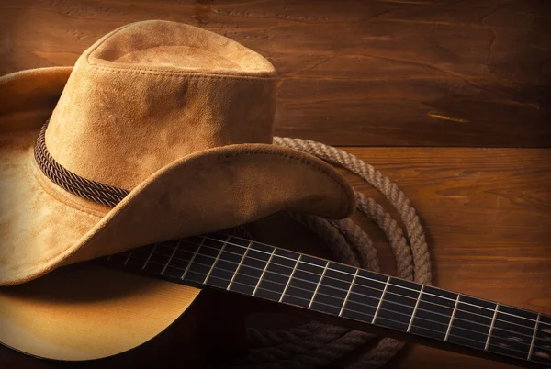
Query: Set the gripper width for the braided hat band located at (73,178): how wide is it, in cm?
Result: 1.6
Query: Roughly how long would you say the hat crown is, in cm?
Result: 19.9
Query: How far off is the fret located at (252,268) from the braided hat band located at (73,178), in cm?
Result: 17.1
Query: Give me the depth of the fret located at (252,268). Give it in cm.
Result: 84.6
